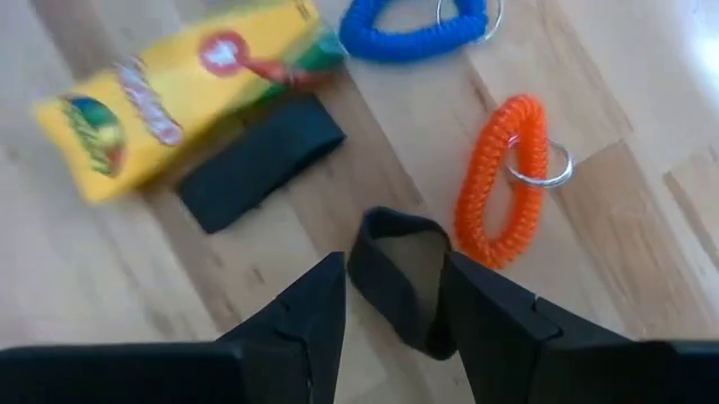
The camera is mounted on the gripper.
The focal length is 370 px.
nearer the camera? pixel (616, 266) or the yellow crayon packet located at (180, 95)
A) pixel (616, 266)
B) the yellow crayon packet located at (180, 95)
-> B) the yellow crayon packet located at (180, 95)
Which of the two, the small black clip located at (401, 279) or pixel (336, 333), is further from the camera?
A) pixel (336, 333)
B) the small black clip located at (401, 279)
-> B) the small black clip located at (401, 279)
What distance separates pixel (27, 267) from the camera?
A) 17.7 centimetres
B) 6.5 centimetres
C) 12.7 centimetres
D) 9.0 centimetres
-> C) 12.7 centimetres
Next, the distance between the small black clip located at (401, 279) and the yellow crayon packet located at (180, 95).
A) 15.5 centimetres
B) 9.3 centimetres
C) 43.0 centimetres
D) 25.8 centimetres
-> B) 9.3 centimetres
So how far away from us is pixel (647, 273) in this picture?
A) 31.3 centimetres
B) 46.5 centimetres
C) 21.0 centimetres
D) 14.1 centimetres
-> D) 14.1 centimetres
